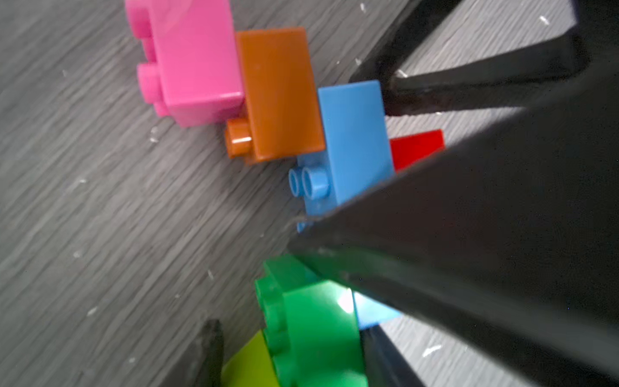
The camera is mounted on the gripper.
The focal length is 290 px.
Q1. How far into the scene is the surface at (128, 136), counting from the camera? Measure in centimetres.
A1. 8.6cm

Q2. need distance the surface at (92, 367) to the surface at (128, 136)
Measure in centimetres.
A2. 6.7cm

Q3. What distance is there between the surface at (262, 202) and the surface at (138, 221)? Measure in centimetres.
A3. 4.1cm

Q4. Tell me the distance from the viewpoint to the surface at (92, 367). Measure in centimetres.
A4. 8.5cm

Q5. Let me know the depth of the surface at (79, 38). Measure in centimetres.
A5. 8.0cm

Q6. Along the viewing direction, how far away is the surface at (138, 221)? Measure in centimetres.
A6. 8.8cm

